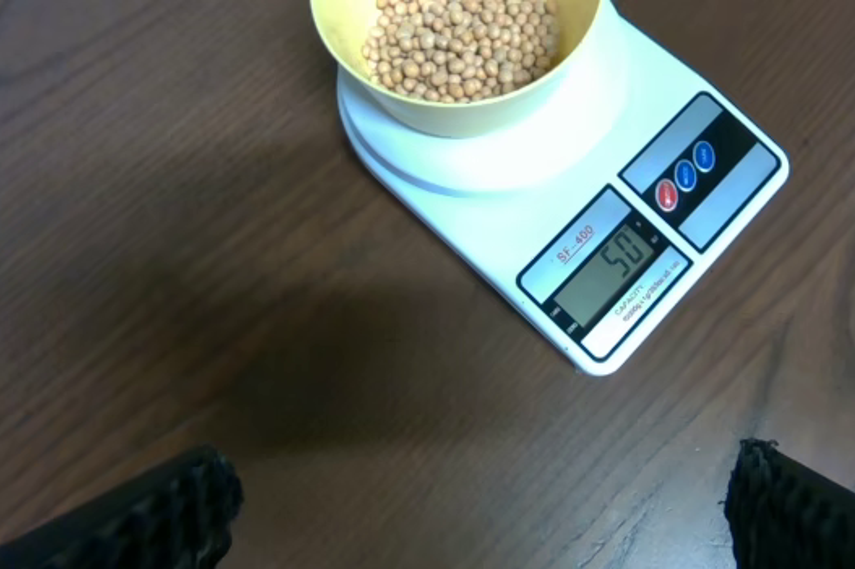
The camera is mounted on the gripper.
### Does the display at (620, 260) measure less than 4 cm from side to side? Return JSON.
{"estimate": true}

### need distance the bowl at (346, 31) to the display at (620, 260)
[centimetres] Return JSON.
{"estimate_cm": 15.6}

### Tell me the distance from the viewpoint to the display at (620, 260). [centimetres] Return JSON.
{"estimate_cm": 24.7}

